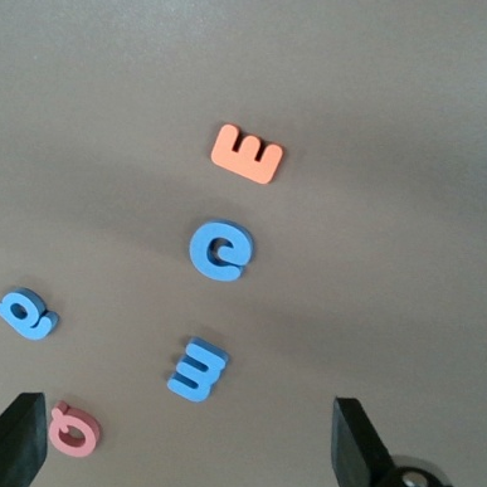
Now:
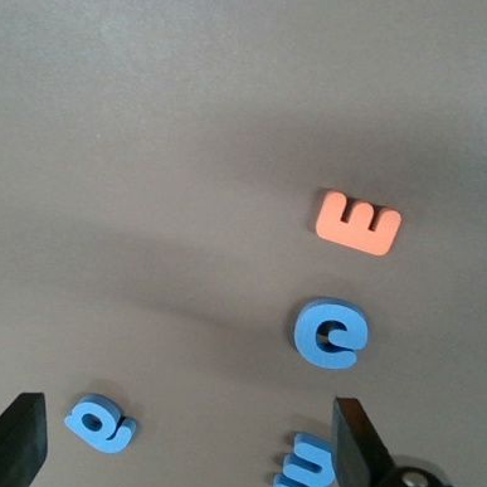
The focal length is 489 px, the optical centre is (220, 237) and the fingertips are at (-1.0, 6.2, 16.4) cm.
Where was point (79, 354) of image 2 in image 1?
[12, 251]
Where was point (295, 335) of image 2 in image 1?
[190, 248]
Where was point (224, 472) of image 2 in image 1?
[129, 366]
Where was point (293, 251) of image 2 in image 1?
[193, 174]
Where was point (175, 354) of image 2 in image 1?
[92, 257]
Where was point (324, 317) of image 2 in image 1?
[214, 234]
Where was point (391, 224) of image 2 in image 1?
[274, 157]
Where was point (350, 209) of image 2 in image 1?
[240, 141]
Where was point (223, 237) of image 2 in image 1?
[136, 157]
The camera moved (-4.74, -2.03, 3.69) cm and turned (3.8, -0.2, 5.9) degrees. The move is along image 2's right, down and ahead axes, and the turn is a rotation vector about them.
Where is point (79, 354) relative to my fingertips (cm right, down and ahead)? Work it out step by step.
In image 1: (12, 251)
Lens distortion: small
Without the rotation = (12, 251) rotated by (-3.8, 0.2, -5.9) degrees = (17, 305)
Parallax in x = 17 - 79 = -62 px
Pixels from centre = 17 - 220 = -203 px
Depth = (focal length * move right - pixels from centre * move ahead) / parallax = (489 * (-4.74) - (-203) * 3.69) / (-62) = (-2317.86 - (-749.07)) / (-62) = -1568.79 / (-62) = 25.3 cm
Right of the camera = (x - centre x) * depth / focal length = (79 - 220) * 25.3 / 489 = -7.3 cm
Down from the camera = (y - centre y) * depth / focal length = (354 - 237) * 25.3 / 489 = 6.1 cm
From the fingertips = (right, down, depth) - fingertips = (-7.3, 6.1, 25.3) - (-1.0, 6.2, 16.4) = (-6.3, -0.1, 8.9) cm
Would closing now pinch that exact spot? no
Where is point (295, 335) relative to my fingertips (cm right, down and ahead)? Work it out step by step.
In image 1: (190, 248)
Lens distortion: small
Without the rotation = (190, 248) rotated by (-3.8, 0.2, -5.9) degrees = (195, 283)
Parallax in x = 195 - 295 = -100 px
Pixels from centre = 195 - 220 = -25 px
Depth = (focal length * move right - pixels from centre * move ahead) / parallax = (489 * (-4.74) - (-25) * 3.69) / (-100) = (-2317.86 - (-92.25)) / (-100) = -2225.61 / (-100) = 22.3 cm
Right of the camera = (x - centre x) * depth / focal length = (295 - 220) * 22.3 / 489 = 3.4 cm
Down from the camera = (y - centre y) * depth / focal length = (335 - 237) * 22.3 / 489 = 4.5 cm
From the fingertips = (right, down, depth) - fingertips = (3.4, 4.5, 22.3) - (-1.0, 6.2, 16.4) = (4.4, -1.7, 5.9) cm
Would closing now pinch that exact spot? no
